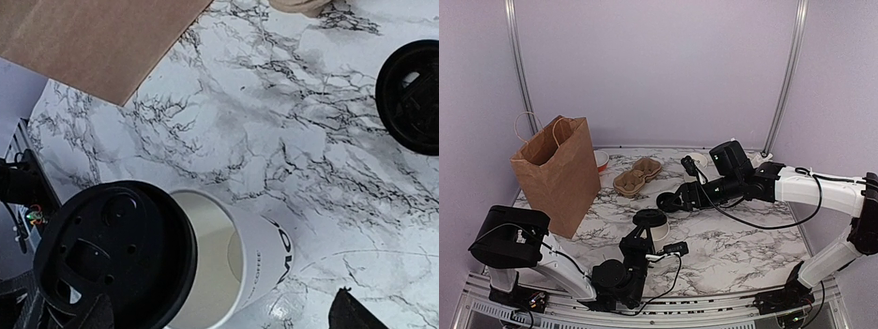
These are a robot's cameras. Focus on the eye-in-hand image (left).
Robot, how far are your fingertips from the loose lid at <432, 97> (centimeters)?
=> 22.3
